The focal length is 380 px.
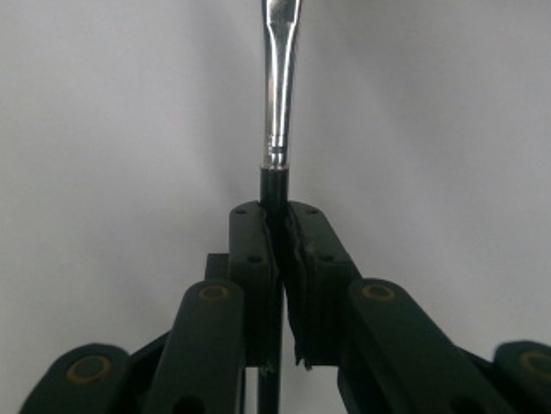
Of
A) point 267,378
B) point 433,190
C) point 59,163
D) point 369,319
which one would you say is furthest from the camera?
point 433,190

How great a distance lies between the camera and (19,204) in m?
0.121

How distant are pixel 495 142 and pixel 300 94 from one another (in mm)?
73

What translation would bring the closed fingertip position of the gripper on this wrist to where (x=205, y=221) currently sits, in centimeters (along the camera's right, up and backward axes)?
(-2.3, 0.1, -2.0)

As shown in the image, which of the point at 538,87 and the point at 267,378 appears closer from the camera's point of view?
the point at 267,378

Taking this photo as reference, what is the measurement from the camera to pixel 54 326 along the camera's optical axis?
5.13 inches

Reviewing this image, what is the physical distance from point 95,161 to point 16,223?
3.6 cm

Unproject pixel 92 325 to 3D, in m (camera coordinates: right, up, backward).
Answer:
(-0.068, -0.044, -0.132)

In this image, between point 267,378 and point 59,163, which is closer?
point 267,378

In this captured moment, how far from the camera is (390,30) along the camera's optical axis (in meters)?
0.129

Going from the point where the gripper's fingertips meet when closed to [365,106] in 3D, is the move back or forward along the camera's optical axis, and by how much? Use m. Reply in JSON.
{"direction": "forward", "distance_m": 0.020}

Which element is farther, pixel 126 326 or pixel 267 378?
pixel 126 326

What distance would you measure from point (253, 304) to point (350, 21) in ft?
0.331

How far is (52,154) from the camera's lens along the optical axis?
12.0 cm

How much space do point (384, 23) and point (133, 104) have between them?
88 millimetres

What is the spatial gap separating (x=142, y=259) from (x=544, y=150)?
0.497 feet

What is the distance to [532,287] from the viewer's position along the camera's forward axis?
15.5cm

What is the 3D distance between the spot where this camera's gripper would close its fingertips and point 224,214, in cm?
2.6

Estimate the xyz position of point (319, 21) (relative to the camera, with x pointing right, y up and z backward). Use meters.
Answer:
(0.014, 0.061, -0.125)

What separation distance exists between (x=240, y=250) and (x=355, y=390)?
0.034 meters

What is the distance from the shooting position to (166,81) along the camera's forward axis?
0.122m

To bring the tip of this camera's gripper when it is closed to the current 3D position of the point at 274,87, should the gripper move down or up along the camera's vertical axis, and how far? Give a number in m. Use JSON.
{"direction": "up", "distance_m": 0.036}

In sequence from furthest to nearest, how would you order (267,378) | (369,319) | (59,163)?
(59,163) → (267,378) → (369,319)

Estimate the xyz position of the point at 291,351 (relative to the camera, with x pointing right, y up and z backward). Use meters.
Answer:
(0.005, -0.051, -0.134)

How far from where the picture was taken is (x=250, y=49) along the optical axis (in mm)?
124

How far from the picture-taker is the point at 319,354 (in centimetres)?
7.9

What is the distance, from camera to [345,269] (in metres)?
0.075
